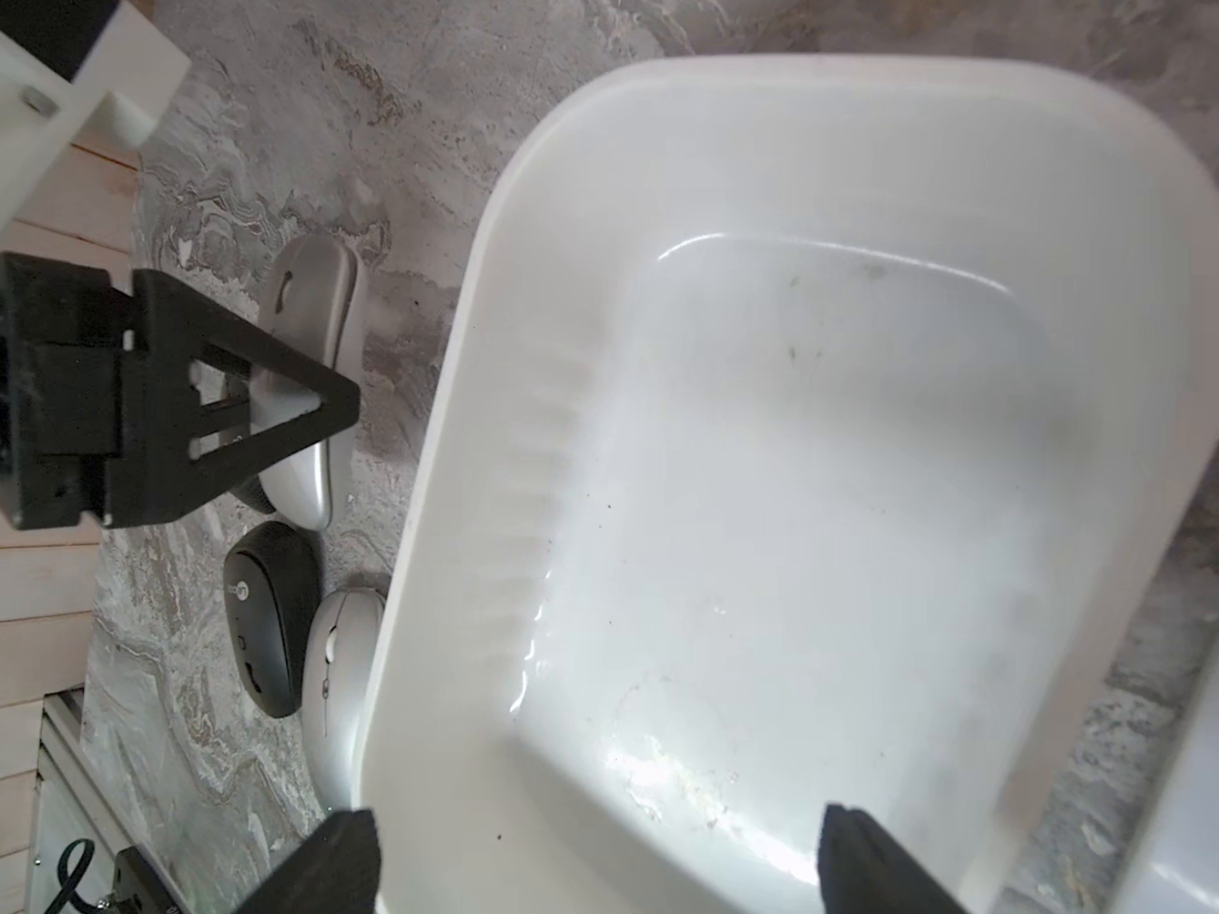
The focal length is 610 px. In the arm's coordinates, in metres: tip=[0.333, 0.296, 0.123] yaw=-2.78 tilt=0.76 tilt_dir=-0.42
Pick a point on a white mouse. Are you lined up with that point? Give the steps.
White mouse: pixel (349, 620)
Spot straight below the gripper: (806, 689)
Offset right in the image ≈ -0.203 m
Offset up in the image ≈ 0.004 m
Image right, in the arm's axes = (cos(yaw), sin(yaw)) = (cos(-2.78), sin(-2.78)) = (-0.935, -0.354)
Image up, in the arm's axes = (-sin(yaw), cos(yaw)) = (0.354, -0.935)
Move = offset right × image right + offset up × image up = -0.203 × (-0.935, -0.354) + 0.004 × (0.354, -0.935) = (0.191, 0.068) m
Goal = tip + move = (0.333, 0.296) + (0.191, 0.068) = (0.524, 0.364) m
Distance to move = √(0.191² + 0.068²) = 0.203 m
Lined up (within 0.02 m)? 0.203 ≥ 0.02, so no
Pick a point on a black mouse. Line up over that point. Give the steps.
Black mouse: pixel (269, 563)
Spot straight below the gripper: (806, 689)
Offset right in the image ≈ -0.260 m
Offset up in the image ≈ 0.027 m
Image right, in the arm's axes = (cos(yaw), sin(yaw)) = (cos(-2.78), sin(-2.78)) = (-0.935, -0.354)
Image up, in the arm's axes = (-sin(yaw), cos(yaw)) = (0.354, -0.935)
Move = offset right × image right + offset up × image up = -0.260 × (-0.935, -0.354) + 0.027 × (0.354, -0.935) = (0.253, 0.067) m
Goal = tip + move = (0.333, 0.296) + (0.253, 0.067) = (0.586, 0.363) m
Distance to move = √(0.253² + 0.067²) = 0.262 m
Lined up already (within 0.02 m)? 0.262 ≥ 0.02, so no
